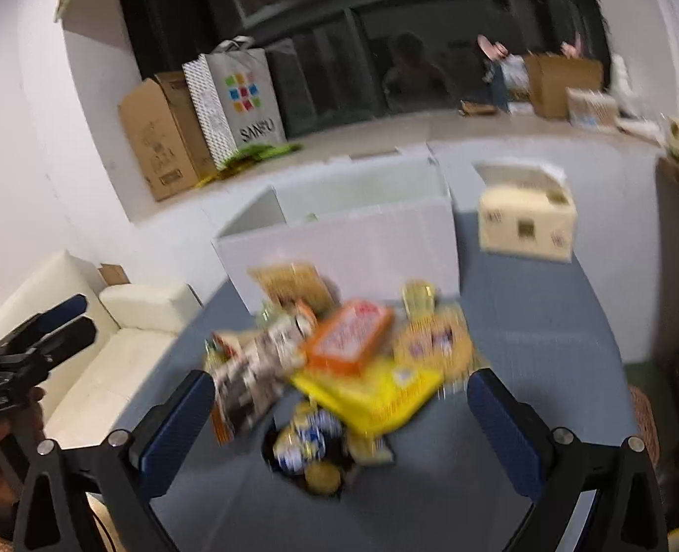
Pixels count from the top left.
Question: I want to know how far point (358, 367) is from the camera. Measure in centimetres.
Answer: 23.2 centimetres

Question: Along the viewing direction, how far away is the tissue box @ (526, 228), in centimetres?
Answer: 32.9 centimetres

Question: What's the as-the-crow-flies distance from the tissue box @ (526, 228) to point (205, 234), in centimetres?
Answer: 72.1 centimetres

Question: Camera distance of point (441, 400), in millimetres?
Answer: 235 millimetres

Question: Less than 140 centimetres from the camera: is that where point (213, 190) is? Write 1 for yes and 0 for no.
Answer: 1

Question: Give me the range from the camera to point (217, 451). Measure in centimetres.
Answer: 24.3 centimetres

